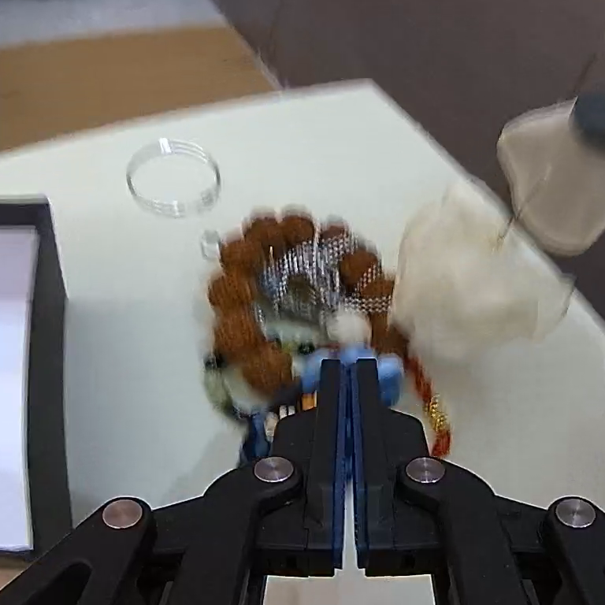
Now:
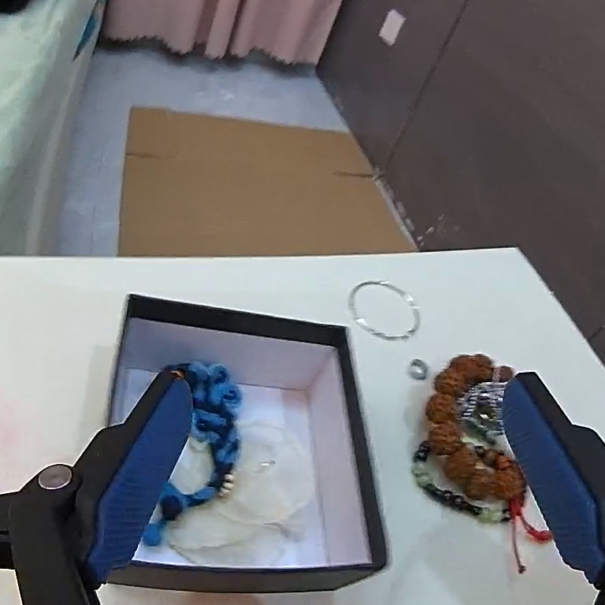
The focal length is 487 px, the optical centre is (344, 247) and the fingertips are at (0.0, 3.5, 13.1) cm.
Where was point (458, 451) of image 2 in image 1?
[259, 348]
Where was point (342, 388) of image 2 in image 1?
[33, 284]
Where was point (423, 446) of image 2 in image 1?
[213, 347]
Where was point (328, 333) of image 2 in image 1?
[28, 211]
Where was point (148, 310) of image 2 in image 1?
out of view
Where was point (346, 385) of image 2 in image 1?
[38, 279]
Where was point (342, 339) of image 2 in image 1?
[44, 214]
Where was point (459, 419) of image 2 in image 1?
[259, 303]
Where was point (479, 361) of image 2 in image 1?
[288, 219]
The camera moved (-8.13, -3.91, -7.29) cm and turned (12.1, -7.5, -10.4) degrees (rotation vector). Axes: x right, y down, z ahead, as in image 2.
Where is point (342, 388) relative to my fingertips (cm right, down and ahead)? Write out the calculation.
Match in image 1: (33, 284)
Lens distortion: too large to triangulate
Depth ~ 21.0 cm
Right of the camera ~ -0.1 cm
Down from the camera ~ 6.3 cm
Offset = (right, down, depth) - fingertips = (-0.1, 6.3, 21.0) - (0.0, 3.5, 13.1) = (-0.1, 2.8, 7.9) cm
Would closing now pinch that exact spot? no
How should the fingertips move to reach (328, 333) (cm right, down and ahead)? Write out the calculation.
Match in image 1: (28, 211)
Lens distortion: too large to triangulate
Depth ~ 22.6 cm
Right of the camera = (x - centre x) * depth / focal length = (328 - 344) * 22.6 / 487 = -0.7 cm
Down from the camera = (y - centre y) * depth / focal length = (333 - 247) * 22.6 / 487 = 4.0 cm
Offset = (right, down, depth) - fingertips = (-0.7, 4.0, 22.6) - (0.0, 3.5, 13.1) = (-0.7, 0.5, 9.5) cm
Would closing now pinch that exact spot? no
